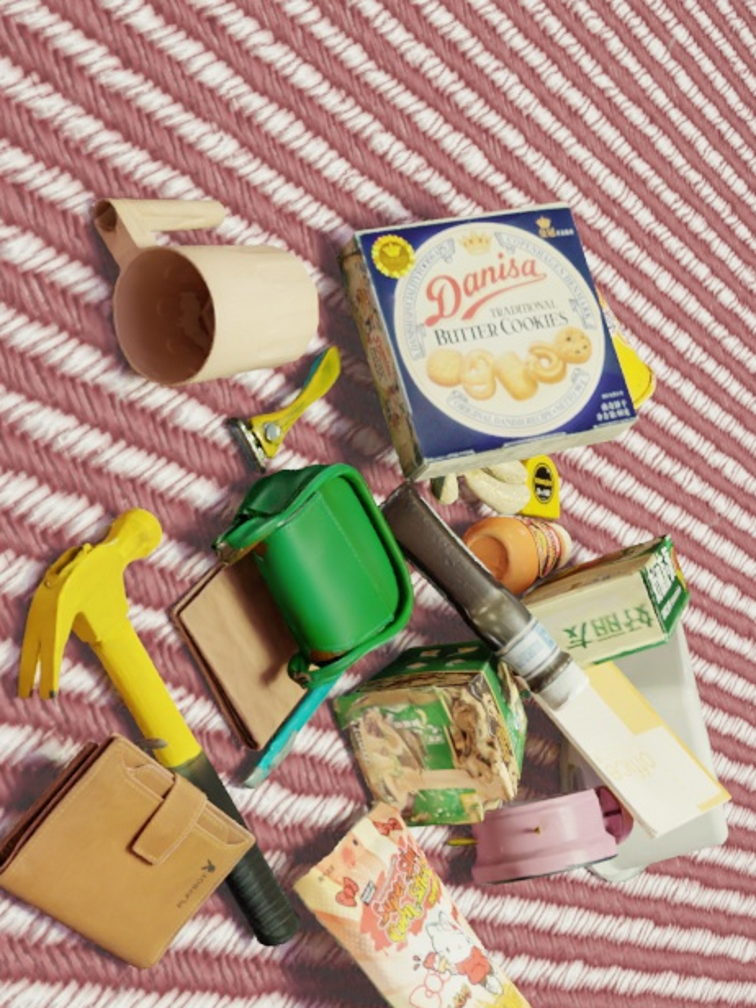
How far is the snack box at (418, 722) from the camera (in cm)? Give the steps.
Edge pixels: (335, 720), (527, 720)
Physical span across the view ≈ 14.2 cm
Span in pixels = 527 - 335 = 192 px
Focal length ≈ 1500 px
Depth = focal length · physical span / span in pixels = 1500 · 14.2 / 192 = 110.9 cm
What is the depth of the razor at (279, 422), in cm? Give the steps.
Edge pixels: (235, 441), (342, 362)
Physical span across the view ≈ 9.2 cm
Span in pixels = √((342 - 235)² + (441 - 362)²) = 133 px
Depth = focal length · physical span / span in pixels = 1500 · 9.2 / 133 = 103.8 cm
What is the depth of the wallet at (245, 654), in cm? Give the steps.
Edge pixels: (203, 576), (283, 722)
Physical span across the view ≈ 11.1 cm
Span in pixels = √((283 - 203)² + (722 - 576)²) = 166 px
Depth = focal length · physical span / span in pixels = 1500 · 11.1 / 166 = 100.3 cm
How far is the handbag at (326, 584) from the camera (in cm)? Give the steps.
Edge pixels: (266, 475), (375, 647)
Physical span across the view ≈ 13.5 cm
Span in pixels = √((375 - 266)² + (647 - 475)²) = 204 px
Depth = focal length · physical span / span in pixels = 1500 · 13.5 / 204 = 99.3 cm
